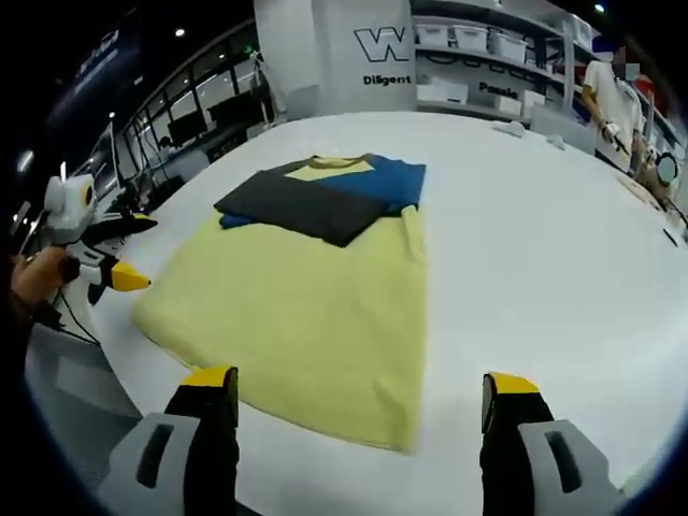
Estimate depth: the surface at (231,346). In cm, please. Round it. 16
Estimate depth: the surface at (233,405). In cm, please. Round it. 8
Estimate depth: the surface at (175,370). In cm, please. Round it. 15
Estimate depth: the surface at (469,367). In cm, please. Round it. 13
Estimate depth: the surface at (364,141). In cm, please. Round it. 50
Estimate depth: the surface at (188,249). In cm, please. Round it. 28
